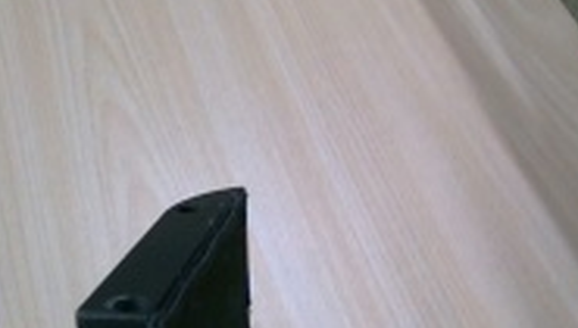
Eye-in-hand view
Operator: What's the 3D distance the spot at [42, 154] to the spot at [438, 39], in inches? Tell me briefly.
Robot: approx 6.6 inches
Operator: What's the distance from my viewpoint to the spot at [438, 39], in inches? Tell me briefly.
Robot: Approximately 9.7 inches.
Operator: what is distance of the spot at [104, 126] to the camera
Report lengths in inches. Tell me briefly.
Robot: Depth: 11.3 inches.
